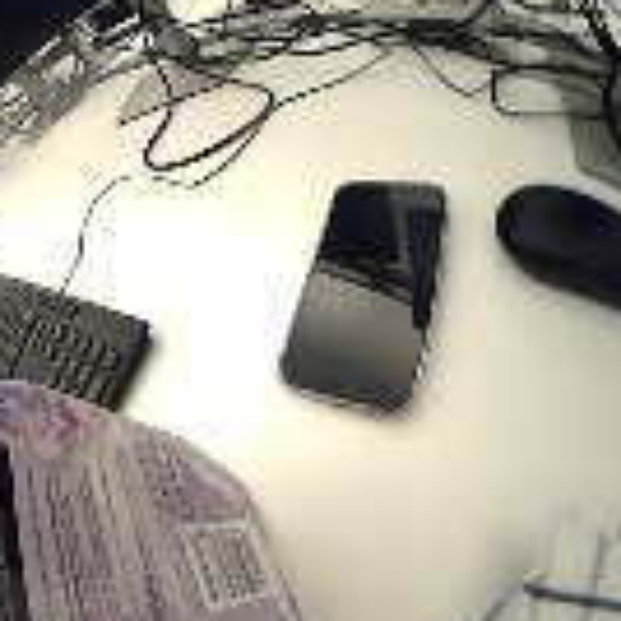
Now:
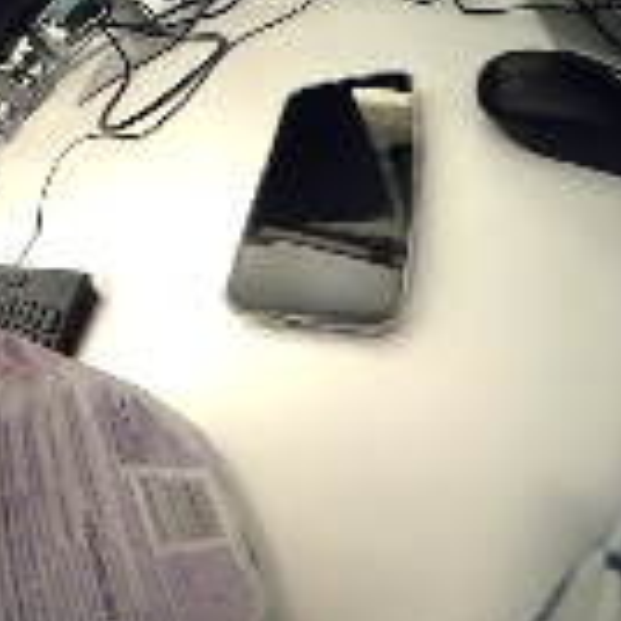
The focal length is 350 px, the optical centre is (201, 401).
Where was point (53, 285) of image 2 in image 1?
[111, 325]
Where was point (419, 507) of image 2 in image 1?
[412, 546]
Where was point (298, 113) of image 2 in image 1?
[342, 207]
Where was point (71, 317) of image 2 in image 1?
[129, 360]
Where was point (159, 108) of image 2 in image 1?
[207, 159]
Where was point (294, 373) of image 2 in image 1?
[327, 438]
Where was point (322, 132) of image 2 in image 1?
[360, 229]
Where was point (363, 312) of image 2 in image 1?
[385, 397]
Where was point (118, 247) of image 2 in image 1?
[169, 296]
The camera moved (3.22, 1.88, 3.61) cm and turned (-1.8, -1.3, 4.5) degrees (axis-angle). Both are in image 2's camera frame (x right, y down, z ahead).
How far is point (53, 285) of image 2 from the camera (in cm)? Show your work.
In image 1: (111, 325)
Lens distortion: too large to triangulate
Depth ~ 22.2 cm
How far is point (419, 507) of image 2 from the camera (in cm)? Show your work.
In image 1: (412, 546)
Lens distortion: too large to triangulate
Depth ~ 9.2 cm
